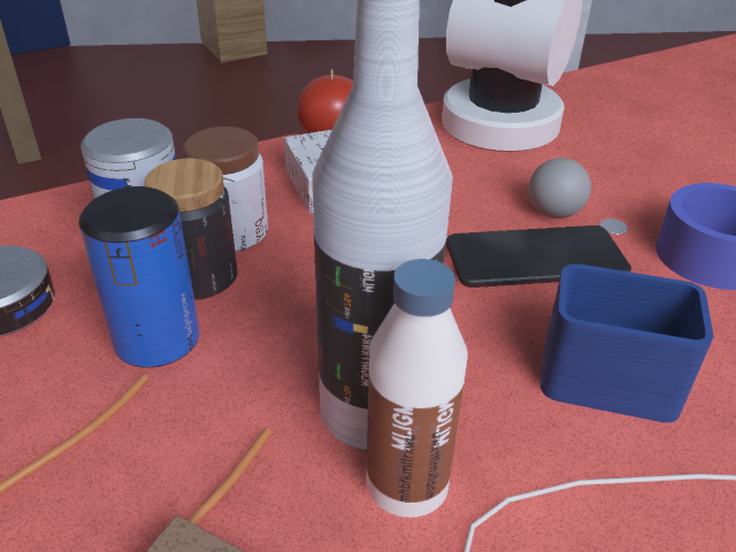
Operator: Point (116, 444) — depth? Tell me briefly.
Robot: Looks like 473 millimeters.
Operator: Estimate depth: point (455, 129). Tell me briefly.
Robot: Maybe 812 millimeters.
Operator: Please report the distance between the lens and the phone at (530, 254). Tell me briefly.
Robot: About 636 millimeters.
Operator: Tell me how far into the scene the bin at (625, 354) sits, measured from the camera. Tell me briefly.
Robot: Around 473 millimeters.
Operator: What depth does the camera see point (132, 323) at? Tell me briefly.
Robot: Roughly 497 millimeters.
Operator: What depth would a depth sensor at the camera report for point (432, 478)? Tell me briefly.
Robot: Approximately 417 millimeters.
